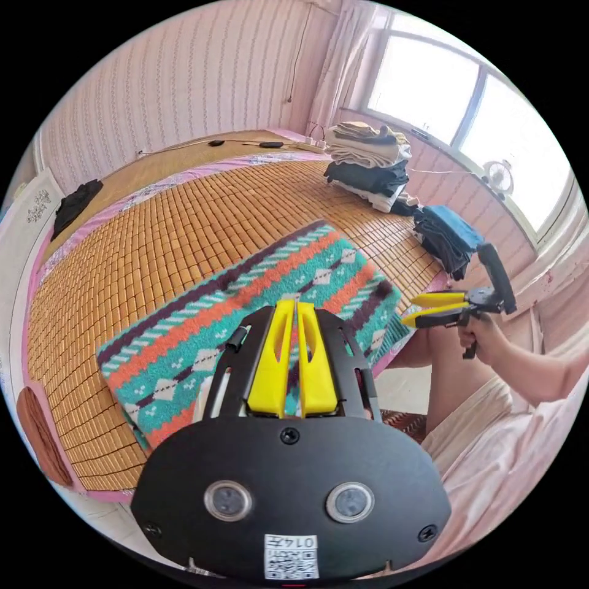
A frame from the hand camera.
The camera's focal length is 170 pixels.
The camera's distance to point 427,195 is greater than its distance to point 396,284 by 633 mm.
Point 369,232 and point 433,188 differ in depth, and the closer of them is point 369,232.
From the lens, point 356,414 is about 55 mm away.
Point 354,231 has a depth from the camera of 503 mm.
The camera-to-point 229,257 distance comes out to 388 mm.
